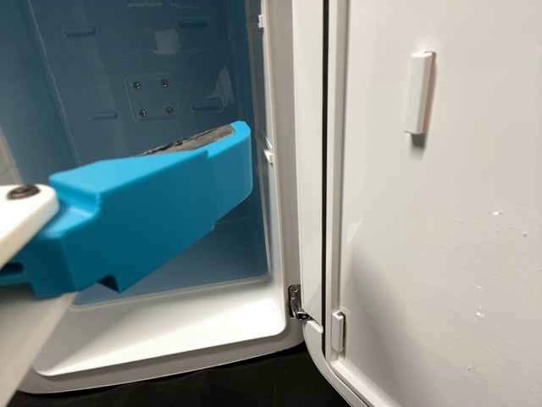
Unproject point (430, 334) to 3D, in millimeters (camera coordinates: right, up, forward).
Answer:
(89, -71, 202)

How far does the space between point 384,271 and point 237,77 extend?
283mm

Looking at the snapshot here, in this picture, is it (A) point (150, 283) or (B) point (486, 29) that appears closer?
(B) point (486, 29)

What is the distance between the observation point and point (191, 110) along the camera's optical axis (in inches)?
16.71

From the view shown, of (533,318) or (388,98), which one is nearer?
(533,318)

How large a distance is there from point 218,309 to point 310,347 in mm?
98

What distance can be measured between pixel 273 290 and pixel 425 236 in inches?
8.46

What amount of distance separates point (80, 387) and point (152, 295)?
9.8 cm

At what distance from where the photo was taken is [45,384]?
31.2 cm

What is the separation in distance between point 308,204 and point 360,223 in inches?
1.67

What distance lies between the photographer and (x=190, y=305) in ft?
1.209

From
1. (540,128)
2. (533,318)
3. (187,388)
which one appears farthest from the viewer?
(187,388)

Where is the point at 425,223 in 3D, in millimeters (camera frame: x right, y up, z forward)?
(78, -9, 183)

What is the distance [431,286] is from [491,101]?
9.6 cm

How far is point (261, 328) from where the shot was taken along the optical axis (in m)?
0.335

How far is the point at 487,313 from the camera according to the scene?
169mm

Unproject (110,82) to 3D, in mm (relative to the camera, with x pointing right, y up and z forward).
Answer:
(-169, 131, 400)

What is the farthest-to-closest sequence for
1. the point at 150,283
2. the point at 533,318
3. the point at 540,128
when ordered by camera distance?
the point at 150,283
the point at 533,318
the point at 540,128

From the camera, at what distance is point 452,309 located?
0.185m

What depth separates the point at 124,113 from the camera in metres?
0.416

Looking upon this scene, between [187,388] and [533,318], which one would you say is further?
[187,388]

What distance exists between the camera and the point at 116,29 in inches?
14.94

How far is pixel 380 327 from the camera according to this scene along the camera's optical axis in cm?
23.6
